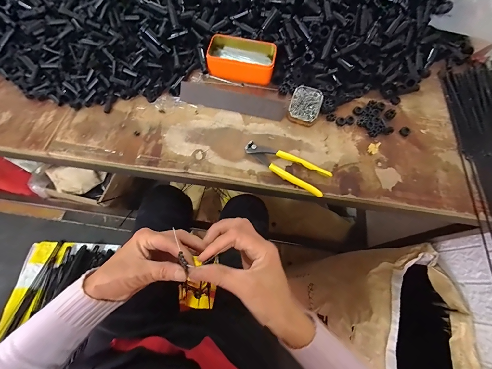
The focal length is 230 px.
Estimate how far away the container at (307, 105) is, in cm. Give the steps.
Opposite edges: (310, 87), (298, 123)
True span across the view ≈ 8.1 cm
Apparent span = √((310 − 298)² + (123 − 87)²) = 38 px
Distance = focal length × true span / apparent span = 230 × 8.1 / 38 = 49.0 cm
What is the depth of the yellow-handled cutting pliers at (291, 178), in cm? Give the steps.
Opposite edges: (250, 140), (328, 176)
True span across the view ≈ 16.4 cm
Apparent span = √((328 − 250)² + (176 − 140)²) = 86 px
Distance = focal length × true span / apparent span = 230 × 16.4 / 86 = 43.9 cm
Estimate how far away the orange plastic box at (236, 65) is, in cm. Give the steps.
Opposite edges: (206, 54), (274, 65)
True span across the view ≈ 15.5 cm
Apparent span = √((274 − 206)² + (65 − 54)²) = 69 px
Distance = focal length × true span / apparent span = 230 × 15.5 / 69 = 51.7 cm
